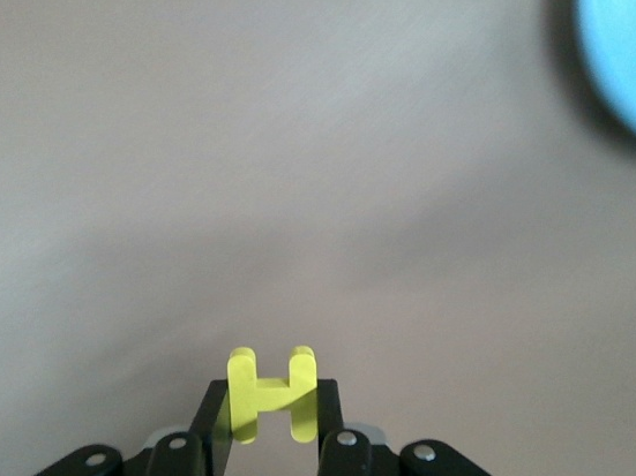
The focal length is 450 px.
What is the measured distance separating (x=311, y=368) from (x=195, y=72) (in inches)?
7.20

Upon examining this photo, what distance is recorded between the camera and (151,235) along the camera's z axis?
258 millimetres

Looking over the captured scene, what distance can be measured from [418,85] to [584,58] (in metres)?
0.105

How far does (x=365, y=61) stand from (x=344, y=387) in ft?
0.661

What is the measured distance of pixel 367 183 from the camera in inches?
10.65

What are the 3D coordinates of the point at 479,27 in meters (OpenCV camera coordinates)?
(0.095, -0.125, 0.265)

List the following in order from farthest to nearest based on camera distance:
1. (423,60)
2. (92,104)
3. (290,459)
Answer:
(290,459) > (423,60) > (92,104)

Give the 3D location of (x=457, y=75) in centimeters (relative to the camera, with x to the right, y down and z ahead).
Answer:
(8.3, -9.7, 26.8)

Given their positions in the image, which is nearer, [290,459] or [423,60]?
[423,60]

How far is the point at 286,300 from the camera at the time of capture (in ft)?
0.900

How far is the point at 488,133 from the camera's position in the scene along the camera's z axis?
0.904 feet

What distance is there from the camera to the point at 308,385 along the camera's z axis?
14.7 centimetres

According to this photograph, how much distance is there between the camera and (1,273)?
0.820ft

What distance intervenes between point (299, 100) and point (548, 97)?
153 mm

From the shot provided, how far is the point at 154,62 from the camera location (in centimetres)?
24.5

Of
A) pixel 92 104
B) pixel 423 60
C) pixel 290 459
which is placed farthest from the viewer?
pixel 290 459

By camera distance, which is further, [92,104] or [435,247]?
[435,247]

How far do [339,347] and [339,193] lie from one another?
97 mm

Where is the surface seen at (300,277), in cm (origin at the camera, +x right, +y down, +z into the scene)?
(-1.1, 2.4, 27.3)

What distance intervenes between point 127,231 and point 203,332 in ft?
0.248

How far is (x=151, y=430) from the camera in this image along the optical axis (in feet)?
0.902

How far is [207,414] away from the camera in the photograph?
13.2cm

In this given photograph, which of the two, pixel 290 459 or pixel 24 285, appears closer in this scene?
pixel 24 285
